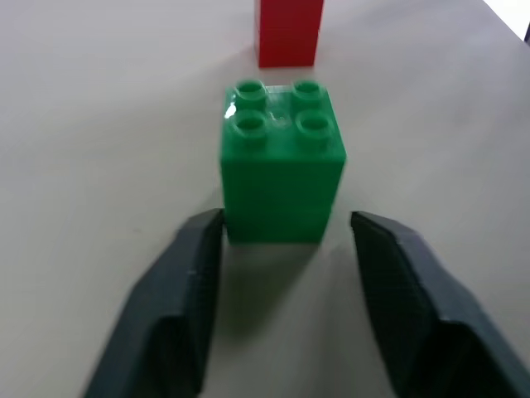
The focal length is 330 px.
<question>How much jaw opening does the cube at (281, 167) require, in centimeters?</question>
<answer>It's about 3.1 centimeters across.</answer>
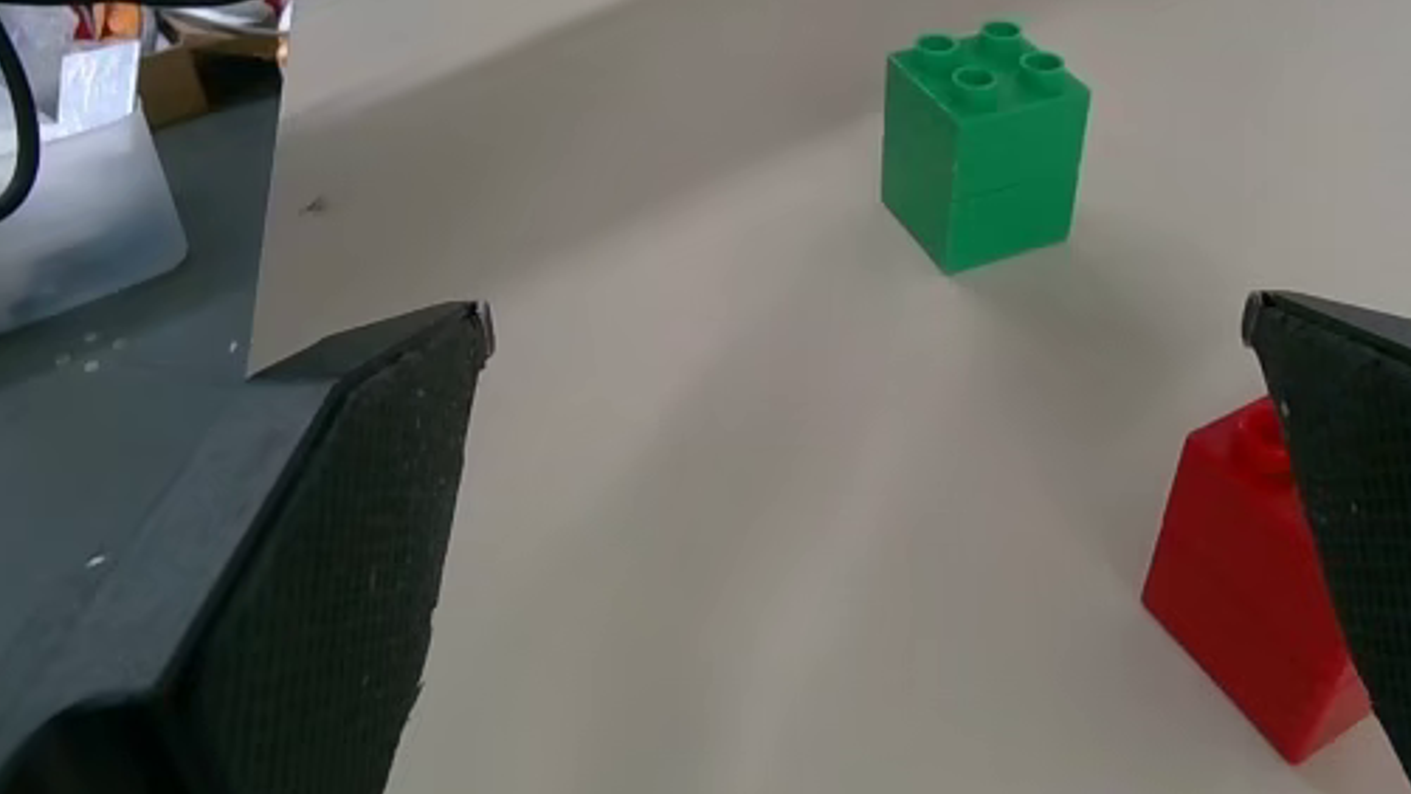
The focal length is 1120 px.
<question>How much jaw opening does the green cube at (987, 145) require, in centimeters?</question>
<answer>It's about 4.4 centimeters across.</answer>
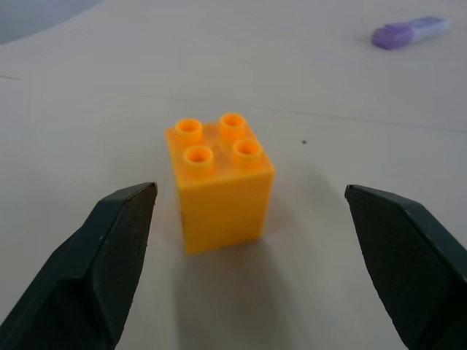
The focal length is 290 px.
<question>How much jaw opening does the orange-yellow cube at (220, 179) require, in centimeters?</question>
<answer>It's about 3.4 centimeters across.</answer>
